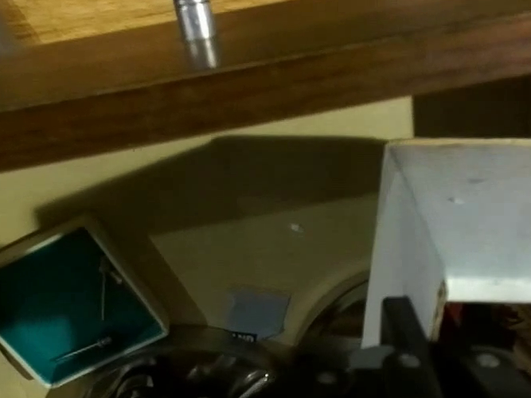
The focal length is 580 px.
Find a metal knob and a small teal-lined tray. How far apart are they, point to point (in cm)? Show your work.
Metal knob: at (195, 18), depth ≈ 18.4 cm
Small teal-lined tray: at (45, 304), depth ≈ 28.0 cm
Gap in the image plane ≈ 13.1 cm
Depth gap = 28.0 − 18.4 = 9.6 cm
Distance = √(gap in the image plane² + depth gap²) = √(13.1² + 9.6²) = 16.2 cm
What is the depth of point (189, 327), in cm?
30.7
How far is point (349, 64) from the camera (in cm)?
14.4
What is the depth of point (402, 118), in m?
0.27
